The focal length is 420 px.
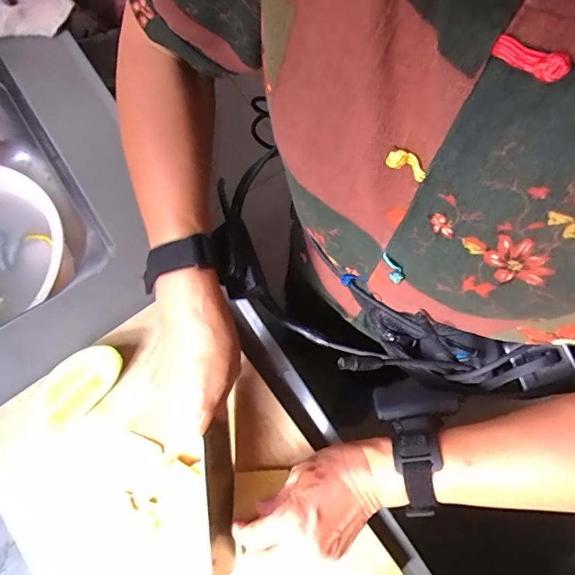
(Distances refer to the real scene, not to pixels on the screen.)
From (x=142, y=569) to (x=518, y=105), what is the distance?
1.540ft

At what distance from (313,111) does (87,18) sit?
883mm

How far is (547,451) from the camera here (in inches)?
11.08

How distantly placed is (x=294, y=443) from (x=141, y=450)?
15.7cm

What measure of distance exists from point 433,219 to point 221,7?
190 mm

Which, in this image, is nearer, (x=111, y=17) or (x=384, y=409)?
(x=384, y=409)

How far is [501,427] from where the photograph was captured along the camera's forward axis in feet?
1.014

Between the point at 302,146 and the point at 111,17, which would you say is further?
the point at 111,17

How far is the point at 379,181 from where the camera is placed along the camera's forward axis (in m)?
0.227

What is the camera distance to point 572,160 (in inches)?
6.37

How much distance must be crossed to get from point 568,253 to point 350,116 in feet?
0.389

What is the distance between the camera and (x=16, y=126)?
0.739m

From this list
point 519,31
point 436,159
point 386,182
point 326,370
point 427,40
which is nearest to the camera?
point 519,31

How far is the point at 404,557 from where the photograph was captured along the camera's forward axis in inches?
16.66

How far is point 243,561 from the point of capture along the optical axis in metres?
0.399

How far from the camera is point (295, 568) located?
0.398m

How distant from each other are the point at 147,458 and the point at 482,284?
366 millimetres

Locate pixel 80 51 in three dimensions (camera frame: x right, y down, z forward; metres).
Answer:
(-0.307, -0.350, 0.626)

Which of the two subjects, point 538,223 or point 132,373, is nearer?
point 538,223

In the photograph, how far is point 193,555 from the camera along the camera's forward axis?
0.399 metres

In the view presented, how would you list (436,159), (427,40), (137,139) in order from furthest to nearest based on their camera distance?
1. (137,139)
2. (436,159)
3. (427,40)

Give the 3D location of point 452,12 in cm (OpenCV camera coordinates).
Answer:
(6.0, -10.0, 15.4)

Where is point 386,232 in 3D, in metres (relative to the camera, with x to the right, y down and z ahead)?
(0.060, -0.033, 0.253)
